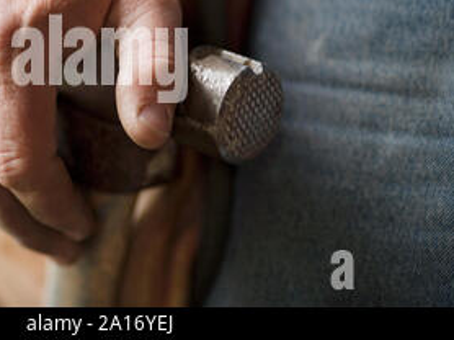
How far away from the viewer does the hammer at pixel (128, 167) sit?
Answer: Roughly 32.2 centimetres
